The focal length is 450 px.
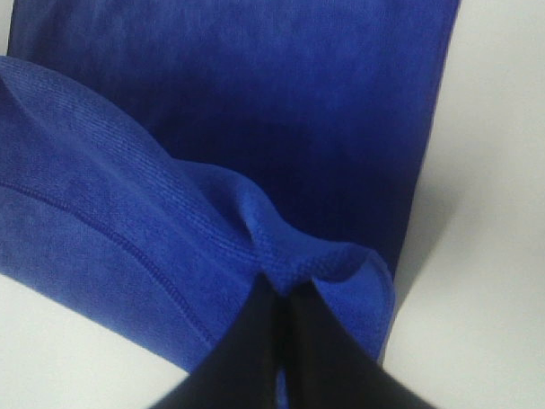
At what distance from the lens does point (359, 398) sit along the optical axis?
66mm

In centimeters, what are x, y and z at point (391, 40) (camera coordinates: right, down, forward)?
(5.9, -8.2, 22.2)

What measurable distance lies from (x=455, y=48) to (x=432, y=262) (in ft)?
0.347

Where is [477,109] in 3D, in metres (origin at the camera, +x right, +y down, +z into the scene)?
(0.098, -0.046, 0.215)

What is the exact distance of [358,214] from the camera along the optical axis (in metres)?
0.234

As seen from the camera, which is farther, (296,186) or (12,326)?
(12,326)

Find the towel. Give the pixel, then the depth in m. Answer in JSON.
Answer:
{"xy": [261, 108], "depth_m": 0.251}

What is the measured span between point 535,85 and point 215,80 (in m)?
0.165

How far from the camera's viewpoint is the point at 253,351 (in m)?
0.081

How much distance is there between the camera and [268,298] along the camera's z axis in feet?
0.333

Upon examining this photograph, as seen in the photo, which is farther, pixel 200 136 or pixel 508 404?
pixel 200 136

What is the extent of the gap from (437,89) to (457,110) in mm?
14

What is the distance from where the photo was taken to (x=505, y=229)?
214 millimetres

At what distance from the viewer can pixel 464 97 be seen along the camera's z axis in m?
0.217

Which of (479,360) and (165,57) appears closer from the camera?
(479,360)

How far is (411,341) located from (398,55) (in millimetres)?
146

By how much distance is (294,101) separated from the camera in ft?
0.797

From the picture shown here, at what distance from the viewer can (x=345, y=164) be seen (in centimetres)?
23.5
